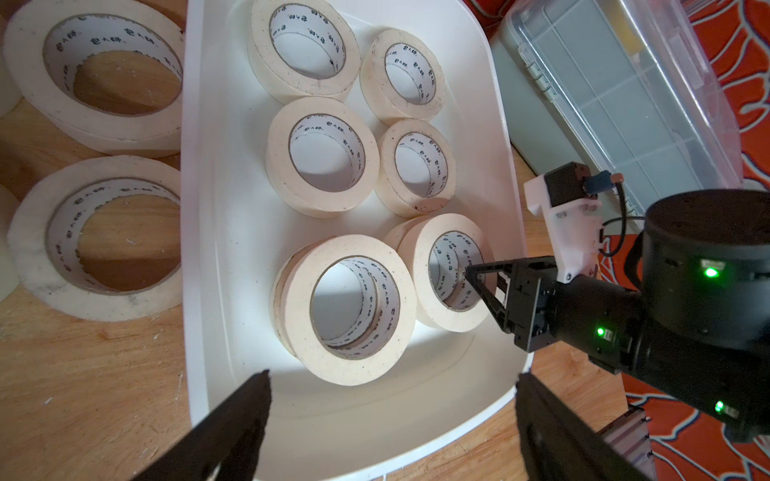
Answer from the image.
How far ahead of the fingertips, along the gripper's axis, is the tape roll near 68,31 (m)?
0.185
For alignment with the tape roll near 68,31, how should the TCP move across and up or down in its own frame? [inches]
9.6 left, 4.9 up
